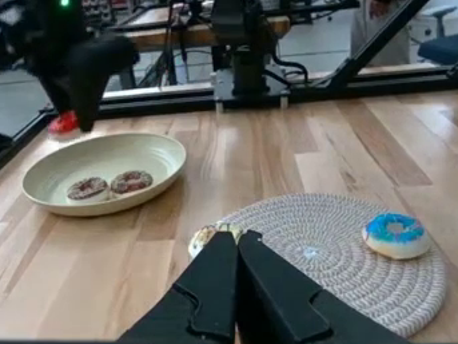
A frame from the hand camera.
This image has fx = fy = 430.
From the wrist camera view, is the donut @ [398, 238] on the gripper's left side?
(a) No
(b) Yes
(a)
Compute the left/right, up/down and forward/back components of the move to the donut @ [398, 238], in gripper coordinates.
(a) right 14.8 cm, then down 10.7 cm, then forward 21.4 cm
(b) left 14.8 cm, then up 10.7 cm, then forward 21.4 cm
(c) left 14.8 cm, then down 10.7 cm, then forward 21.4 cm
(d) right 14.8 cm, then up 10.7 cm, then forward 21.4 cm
(a)
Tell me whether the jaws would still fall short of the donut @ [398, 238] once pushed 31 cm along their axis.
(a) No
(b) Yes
(a)
